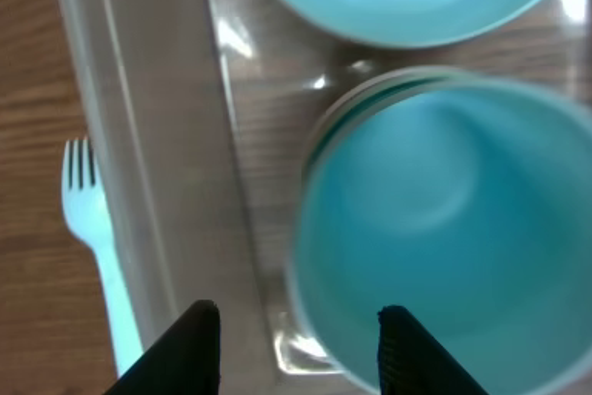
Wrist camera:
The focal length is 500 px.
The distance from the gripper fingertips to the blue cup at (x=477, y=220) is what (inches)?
3.7
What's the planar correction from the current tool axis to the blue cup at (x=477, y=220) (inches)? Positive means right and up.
(2.3, -0.9)
